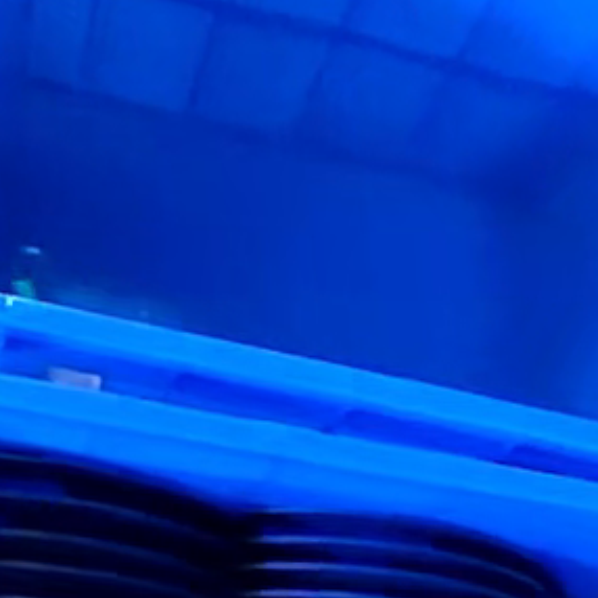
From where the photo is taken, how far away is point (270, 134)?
4.347 feet

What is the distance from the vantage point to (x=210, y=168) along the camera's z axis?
1.363 metres

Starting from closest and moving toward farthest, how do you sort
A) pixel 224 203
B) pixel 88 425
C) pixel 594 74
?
pixel 88 425 < pixel 594 74 < pixel 224 203

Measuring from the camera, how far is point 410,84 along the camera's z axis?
1.261 meters

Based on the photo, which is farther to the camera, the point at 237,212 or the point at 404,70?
the point at 237,212

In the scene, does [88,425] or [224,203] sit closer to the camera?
[88,425]

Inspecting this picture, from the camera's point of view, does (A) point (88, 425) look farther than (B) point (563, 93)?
No

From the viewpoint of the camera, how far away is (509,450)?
85.1 centimetres

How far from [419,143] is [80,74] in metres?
0.334

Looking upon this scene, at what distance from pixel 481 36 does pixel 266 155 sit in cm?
25.1

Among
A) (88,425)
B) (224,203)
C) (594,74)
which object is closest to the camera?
(88,425)

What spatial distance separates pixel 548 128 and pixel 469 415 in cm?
52.9

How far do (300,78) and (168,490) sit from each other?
1.932ft

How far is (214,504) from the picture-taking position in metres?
0.797

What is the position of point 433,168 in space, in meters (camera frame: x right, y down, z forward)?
(0.131, -0.127, 1.331)

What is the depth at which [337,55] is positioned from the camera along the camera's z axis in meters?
1.245

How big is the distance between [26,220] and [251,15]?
0.364 m

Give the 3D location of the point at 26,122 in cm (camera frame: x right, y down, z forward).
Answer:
(-27.5, -17.8, 133.8)

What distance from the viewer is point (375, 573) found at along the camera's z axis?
31.49 inches

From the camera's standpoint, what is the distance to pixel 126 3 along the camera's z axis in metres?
1.222

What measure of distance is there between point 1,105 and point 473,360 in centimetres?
56.9

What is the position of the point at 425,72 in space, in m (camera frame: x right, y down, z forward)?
(0.114, -0.205, 1.245)

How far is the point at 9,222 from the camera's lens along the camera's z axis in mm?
1420
